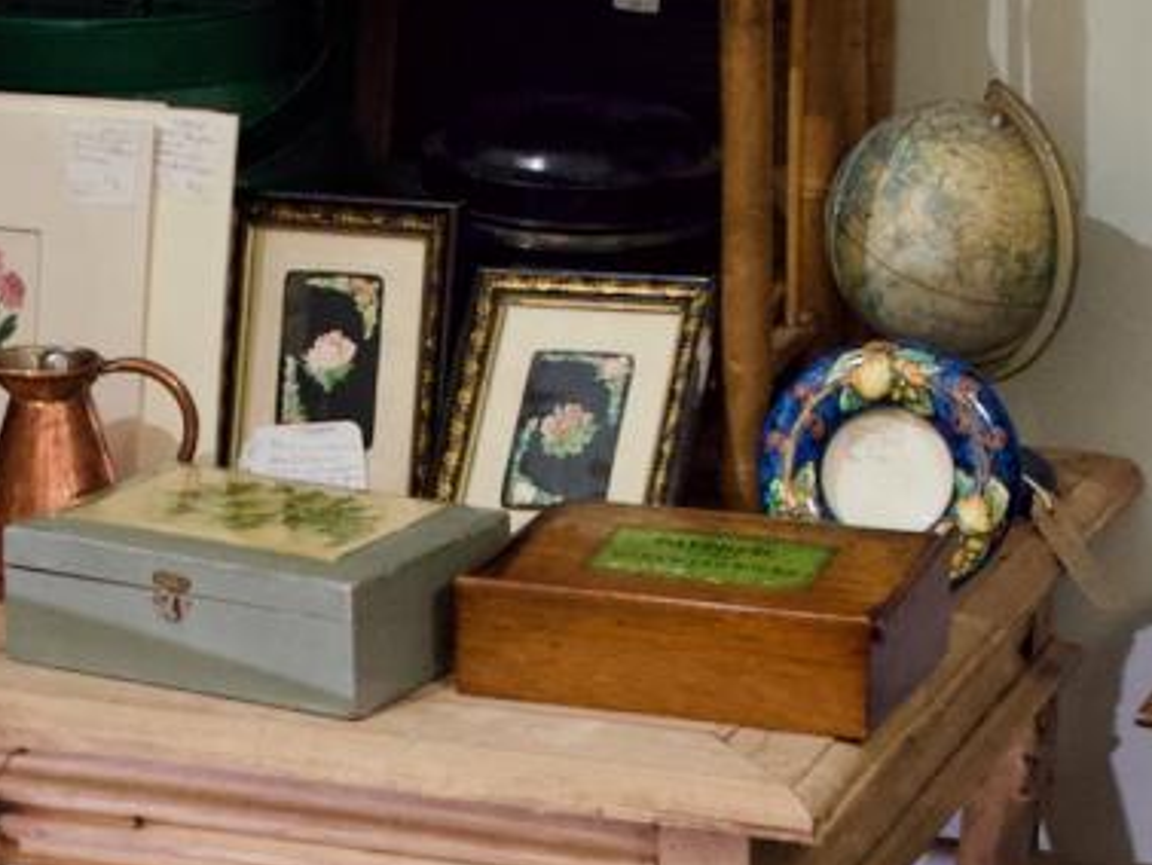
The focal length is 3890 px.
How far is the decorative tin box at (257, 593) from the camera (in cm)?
236.9
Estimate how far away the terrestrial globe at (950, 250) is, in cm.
255.5
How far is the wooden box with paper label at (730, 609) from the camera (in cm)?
229.9
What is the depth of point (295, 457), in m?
2.609
